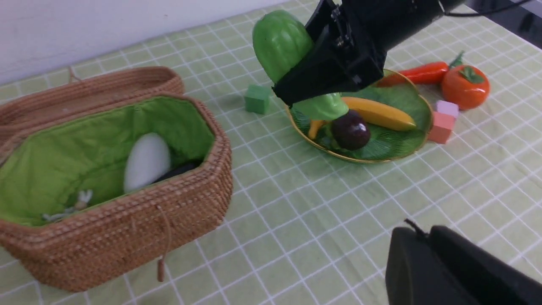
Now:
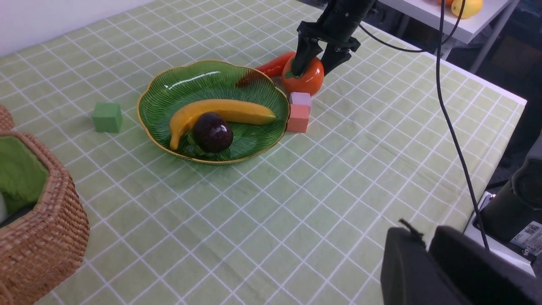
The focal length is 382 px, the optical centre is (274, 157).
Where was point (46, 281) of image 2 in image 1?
[194, 229]
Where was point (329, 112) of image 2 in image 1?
[474, 131]
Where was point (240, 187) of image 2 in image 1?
[369, 188]
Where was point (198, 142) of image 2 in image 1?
[336, 136]
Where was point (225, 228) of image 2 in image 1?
[350, 224]
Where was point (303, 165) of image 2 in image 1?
[438, 181]
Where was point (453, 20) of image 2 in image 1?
out of view
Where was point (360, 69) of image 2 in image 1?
[514, 90]
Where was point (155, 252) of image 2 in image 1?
[283, 230]
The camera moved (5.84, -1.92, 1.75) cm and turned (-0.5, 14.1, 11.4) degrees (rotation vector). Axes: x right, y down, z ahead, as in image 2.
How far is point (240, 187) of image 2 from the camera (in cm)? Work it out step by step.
In image 1: (369, 188)
Lens distortion: small
Corrected for the turn = (369, 188) rotated by (0.5, -14.1, -11.4) degrees = (277, 174)
Parallax in x = 277 - 240 = 37 px
Pixels from centre = 277 - 274 = 3 px
Depth = (focal length * move right - pixels from centre * move ahead) / parallax = (382 * 5.84 - 3 * 1.75) / 37 = (2230.88 - 5.25) / 37 = 2225.63 / 37 = 60.2 cm
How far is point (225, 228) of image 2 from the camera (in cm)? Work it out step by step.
In image 1: (350, 224)
Lens distortion: small
Corrected for the turn = (350, 224) rotated by (0.5, -14.1, -11.4) degrees = (267, 212)
Parallax in x = 267 - 225 = 42 px
Pixels from centre = 267 - 274 = -7 px
Depth = (focal length * move right - pixels from centre * move ahead) / parallax = (382 * 5.84 - (-7) * 1.75) / 42 = (2230.88 - (-12.25)) / 42 = 2243.13 / 42 = 53.4 cm
